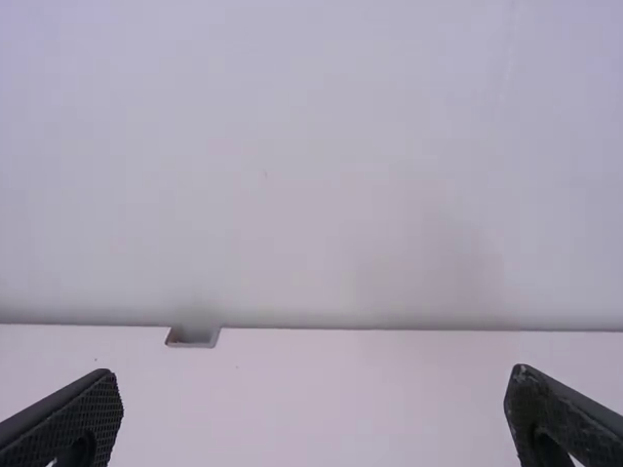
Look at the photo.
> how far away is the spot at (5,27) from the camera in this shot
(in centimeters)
~35.3 cm
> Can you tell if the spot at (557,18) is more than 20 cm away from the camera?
Yes
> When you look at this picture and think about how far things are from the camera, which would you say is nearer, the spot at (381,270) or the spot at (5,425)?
The spot at (5,425)
